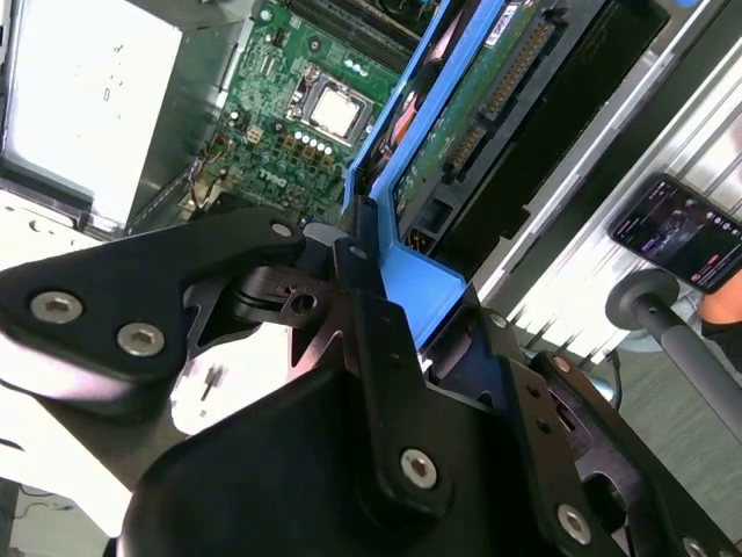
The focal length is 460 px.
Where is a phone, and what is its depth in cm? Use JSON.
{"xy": [668, 225], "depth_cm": 46.7}
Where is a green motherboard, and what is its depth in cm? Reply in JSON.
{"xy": [307, 98], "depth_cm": 39.0}
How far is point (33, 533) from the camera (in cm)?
193.6
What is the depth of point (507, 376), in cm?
9.7
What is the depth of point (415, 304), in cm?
13.2
